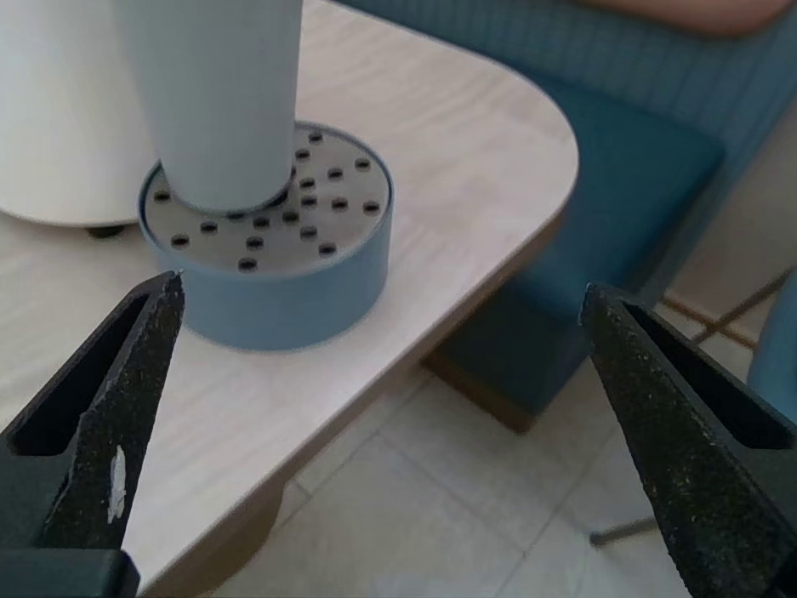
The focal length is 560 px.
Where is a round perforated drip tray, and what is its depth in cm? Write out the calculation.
Position in the image: (287, 239)
Endpoints: (155, 243), (386, 172)
Apparent span = √((386 - 155)² + (243 - 172)²) = 242 px
True span ≈ 11.7 cm
Depth = focal length × true span / apparent span = 560 × 11.7 / 242 = 27.1 cm
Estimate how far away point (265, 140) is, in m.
0.238
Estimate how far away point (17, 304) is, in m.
0.291
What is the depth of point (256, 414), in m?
0.247
